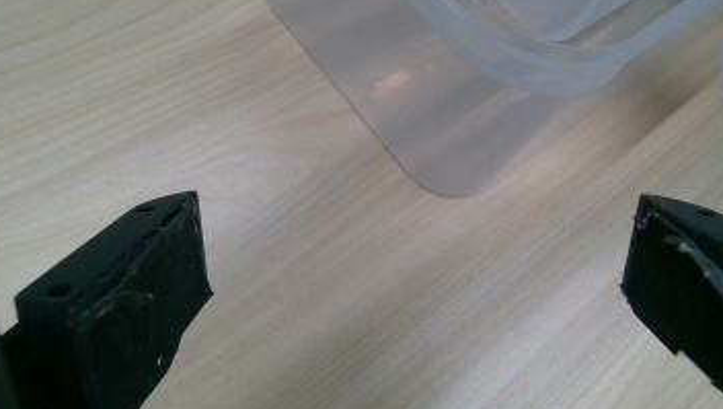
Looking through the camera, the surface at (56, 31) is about 22 cm away.
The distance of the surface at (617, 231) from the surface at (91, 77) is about 27 cm.
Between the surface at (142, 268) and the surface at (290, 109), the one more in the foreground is the surface at (142, 268).
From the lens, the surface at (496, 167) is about 22 cm away.
